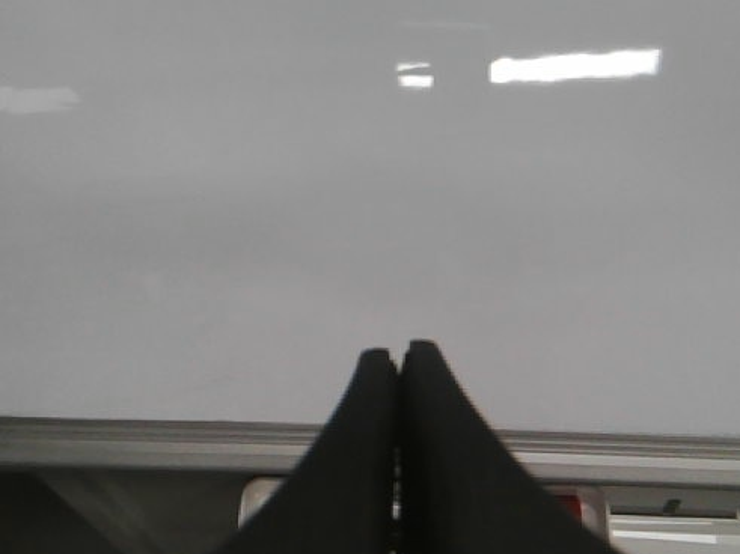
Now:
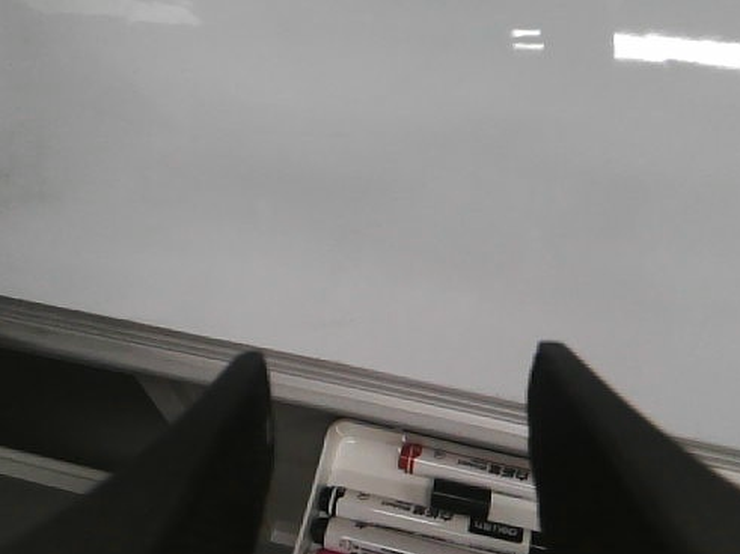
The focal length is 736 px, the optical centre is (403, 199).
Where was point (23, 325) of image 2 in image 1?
out of view
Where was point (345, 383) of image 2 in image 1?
[233, 439]
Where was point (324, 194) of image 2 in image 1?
[183, 258]
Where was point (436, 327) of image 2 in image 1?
[312, 368]
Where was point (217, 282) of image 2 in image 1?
[90, 361]
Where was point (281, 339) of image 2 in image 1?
[163, 408]
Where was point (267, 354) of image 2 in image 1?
[151, 425]
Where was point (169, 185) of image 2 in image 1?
[26, 273]
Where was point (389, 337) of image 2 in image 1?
[269, 387]
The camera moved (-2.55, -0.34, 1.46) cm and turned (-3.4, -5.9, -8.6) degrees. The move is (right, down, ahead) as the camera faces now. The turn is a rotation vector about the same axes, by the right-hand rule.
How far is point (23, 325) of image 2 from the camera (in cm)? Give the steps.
In image 1: out of view, so can't triangulate
Estimated depth ≈ 31.0 cm
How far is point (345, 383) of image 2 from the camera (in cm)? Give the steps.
In image 1: (233, 439)
Lens distortion: small
With the camera's turn undone = (233, 439) rotated by (3.4, 5.9, 8.6) degrees = (284, 366)
Shift in x = 284 - 345 = -61 px
Pixels from centre = 284 - 403 = -119 px
Depth = (focal length * move right - pixels from centre * move ahead) / shift = (736 * (-2.55) - (-119) * 1.46) / (-61) = (-1876.8 - (-173.74)) / (-61) = -1703.06 / (-61) = 27.9 cm
